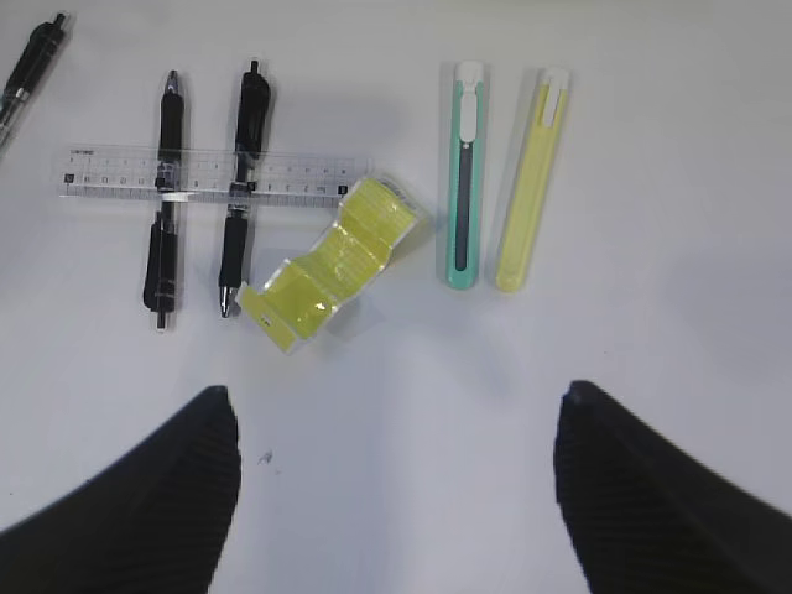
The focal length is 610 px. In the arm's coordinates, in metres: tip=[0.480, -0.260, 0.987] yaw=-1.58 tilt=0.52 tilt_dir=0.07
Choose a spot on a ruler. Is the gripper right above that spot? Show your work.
Ruler: at (204, 173)
Spot straight below the gripper: (402, 355)
Gap right in the image ≈ -0.109 m
Gap up in the image ≈ 0.101 m
Image right, in the arm's axes = (cos(yaw), sin(yaw)) = (cos(-1.58), sin(-1.58)) = (-0.009, -1.000)
Image up, in the arm's axes = (-sin(yaw), cos(yaw)) = (1.000, -0.009)
Move = gap right · image right + gap up · image up = -0.109 · (-0.009, -1.000) + 0.101 · (1.000, -0.009) = (0.102, 0.108) m
Goal = tip + move = (0.480, -0.260) + (0.102, 0.108) = (0.582, -0.152) m
Length of the move = √(0.102² + 0.108²) = 0.149 m
Lined up (within 0.02 m)? 0.149 ≥ 0.02, so no
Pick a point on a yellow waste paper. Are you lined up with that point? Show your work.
Yellow waste paper: at (332, 262)
Spot straight below the gripper: (402, 355)
Gap right in the image ≈ -0.037 m
Gap up in the image ≈ 0.050 m
Image right, in the arm's axes = (cos(yaw), sin(yaw)) = (cos(-1.58), sin(-1.58)) = (-0.009, -1.000)
Image up, in the arm's axes = (-sin(yaw), cos(yaw)) = (1.000, -0.009)
Move = gap right · image right + gap up · image up = -0.037 · (-0.009, -1.000) + 0.050 · (1.000, -0.009) = (0.050, 0.037) m
Goal = tip + move = (0.480, -0.260) + (0.050, 0.037) = (0.530, -0.223) m
Length of the move = √(0.050² + 0.037²) = 0.062 m
Lined up (within 0.02 m)? 0.062 ≥ 0.02, so no
